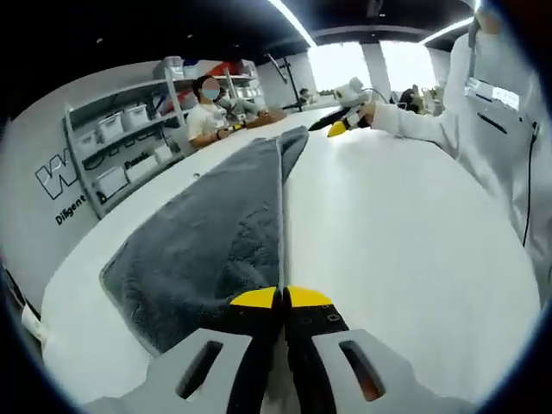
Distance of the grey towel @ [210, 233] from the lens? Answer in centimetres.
21.6 cm
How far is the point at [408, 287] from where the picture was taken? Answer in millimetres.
100 mm
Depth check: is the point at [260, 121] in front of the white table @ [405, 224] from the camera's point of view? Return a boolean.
False
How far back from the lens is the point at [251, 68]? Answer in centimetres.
423.3 cm
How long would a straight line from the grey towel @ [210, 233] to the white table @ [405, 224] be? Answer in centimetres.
22.2 cm
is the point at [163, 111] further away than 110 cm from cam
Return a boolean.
True
